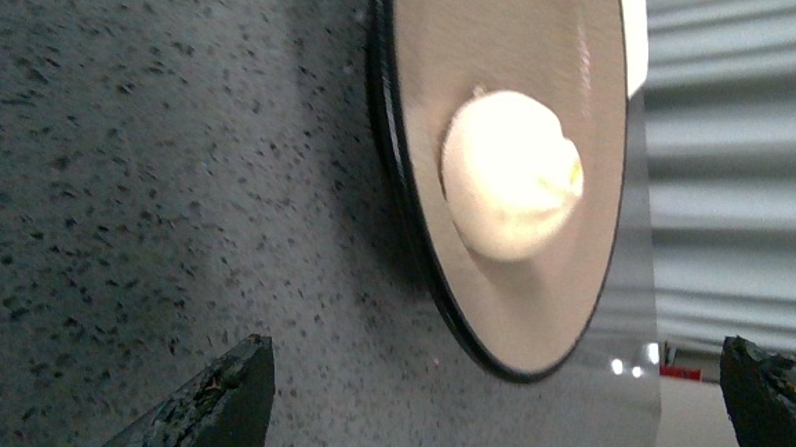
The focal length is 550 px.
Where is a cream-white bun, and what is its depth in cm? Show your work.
Position in the image: (511, 164)
Edge pixels: (512, 91), (512, 260)
Span in the image = 260 − 91 = 169 px
True span ≈ 5.6 cm
Distance from the camera = focal length × true span / span in the image = 550 × 5.6 / 169 = 18.2 cm
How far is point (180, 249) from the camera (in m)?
0.127
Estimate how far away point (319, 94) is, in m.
0.166
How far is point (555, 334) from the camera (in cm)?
22.2
